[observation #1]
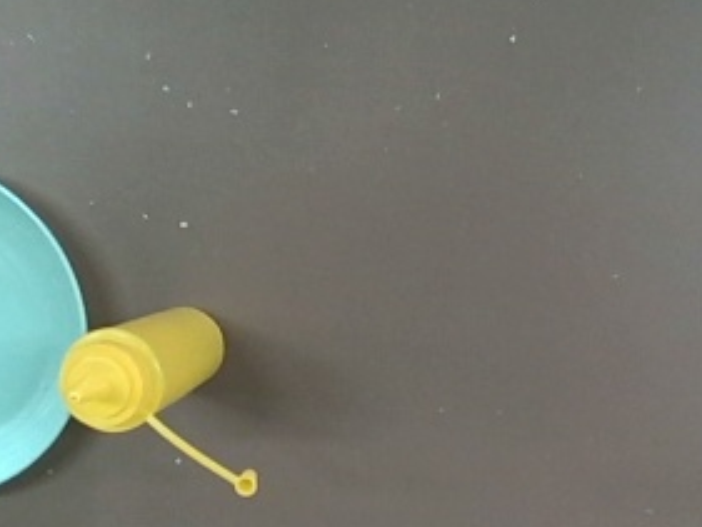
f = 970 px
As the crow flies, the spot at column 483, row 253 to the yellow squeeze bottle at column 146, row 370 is 21.7 cm.
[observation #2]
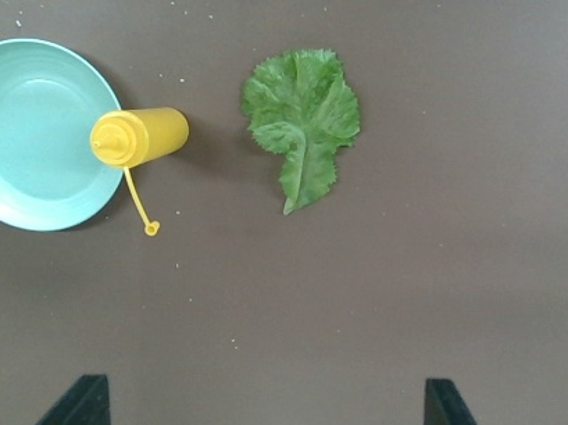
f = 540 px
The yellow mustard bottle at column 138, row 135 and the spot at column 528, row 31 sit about 39.0 cm from each other.
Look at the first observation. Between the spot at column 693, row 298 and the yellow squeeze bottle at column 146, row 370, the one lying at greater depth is the spot at column 693, row 298.
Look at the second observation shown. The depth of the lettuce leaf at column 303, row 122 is 55.0 cm.
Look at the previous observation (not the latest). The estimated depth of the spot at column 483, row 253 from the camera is 56.3 cm.
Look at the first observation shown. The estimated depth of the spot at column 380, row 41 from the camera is 56.3 cm.
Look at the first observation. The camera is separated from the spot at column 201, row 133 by 57.4 cm.
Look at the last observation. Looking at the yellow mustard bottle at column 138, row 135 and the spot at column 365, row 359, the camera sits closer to the yellow mustard bottle at column 138, row 135.
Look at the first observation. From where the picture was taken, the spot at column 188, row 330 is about 51.8 cm away.
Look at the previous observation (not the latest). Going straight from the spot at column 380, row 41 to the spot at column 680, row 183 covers 18.8 cm.
